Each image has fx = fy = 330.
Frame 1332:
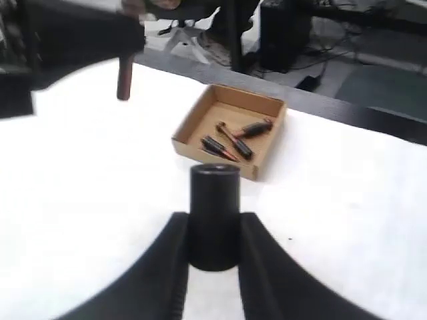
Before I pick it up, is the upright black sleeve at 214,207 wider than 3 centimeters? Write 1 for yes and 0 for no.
0
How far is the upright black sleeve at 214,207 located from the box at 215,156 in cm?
41.1 centimeters
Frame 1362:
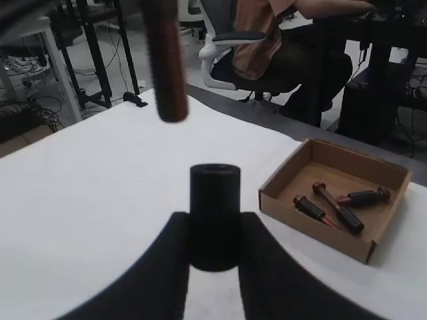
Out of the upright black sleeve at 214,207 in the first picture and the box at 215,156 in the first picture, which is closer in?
The upright black sleeve
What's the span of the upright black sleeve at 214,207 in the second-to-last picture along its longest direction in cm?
3.6 centimeters
